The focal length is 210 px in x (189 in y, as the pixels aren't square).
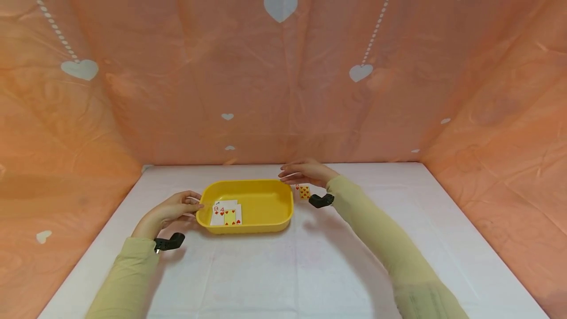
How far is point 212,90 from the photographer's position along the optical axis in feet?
1.628

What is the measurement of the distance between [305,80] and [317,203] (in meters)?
0.318

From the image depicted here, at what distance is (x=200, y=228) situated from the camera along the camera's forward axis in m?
0.553

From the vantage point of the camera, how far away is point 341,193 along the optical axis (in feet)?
1.457

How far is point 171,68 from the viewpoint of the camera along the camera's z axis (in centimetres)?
44.8

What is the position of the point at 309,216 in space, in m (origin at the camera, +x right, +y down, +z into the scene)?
(0.066, 0.184, 0.603)

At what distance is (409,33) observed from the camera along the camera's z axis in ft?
1.387

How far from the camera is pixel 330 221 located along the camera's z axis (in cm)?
59.4

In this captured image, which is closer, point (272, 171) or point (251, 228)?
point (251, 228)

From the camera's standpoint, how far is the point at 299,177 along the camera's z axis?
56.1 centimetres

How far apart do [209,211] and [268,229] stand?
0.179m

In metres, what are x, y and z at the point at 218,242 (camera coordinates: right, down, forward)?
(-0.172, 0.235, 0.532)

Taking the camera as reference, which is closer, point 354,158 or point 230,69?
point 230,69

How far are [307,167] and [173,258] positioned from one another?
1.307 feet

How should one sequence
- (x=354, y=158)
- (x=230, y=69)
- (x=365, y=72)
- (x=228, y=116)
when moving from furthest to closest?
(x=354, y=158)
(x=228, y=116)
(x=365, y=72)
(x=230, y=69)

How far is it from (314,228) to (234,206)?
23.7cm

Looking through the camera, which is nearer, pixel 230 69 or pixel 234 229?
pixel 230 69

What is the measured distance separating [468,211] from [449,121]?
29.7cm

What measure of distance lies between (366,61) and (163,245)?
0.632 metres

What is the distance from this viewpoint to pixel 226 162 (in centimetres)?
74.9

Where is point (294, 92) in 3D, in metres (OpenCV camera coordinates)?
(0.019, -0.179, 0.512)

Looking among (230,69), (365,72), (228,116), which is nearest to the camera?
(230,69)

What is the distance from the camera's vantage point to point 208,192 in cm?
58.0
